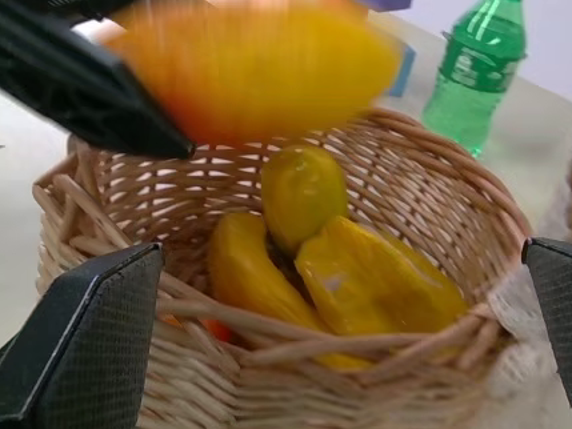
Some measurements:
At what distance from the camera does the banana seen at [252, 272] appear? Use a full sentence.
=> The picture puts the banana seen at [252, 272] at a depth of 25.2 cm.
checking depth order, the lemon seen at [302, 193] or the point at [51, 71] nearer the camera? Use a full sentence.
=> Comparing how far the lemon seen at [302, 193] and the point at [51, 71] are from the camera, the nearer is the point at [51, 71].
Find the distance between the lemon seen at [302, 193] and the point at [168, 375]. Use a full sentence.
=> The distance separating the lemon seen at [302, 193] and the point at [168, 375] is roughly 14.2 cm.
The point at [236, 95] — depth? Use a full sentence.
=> The camera sees the point at [236, 95] at a depth of 14.9 cm.
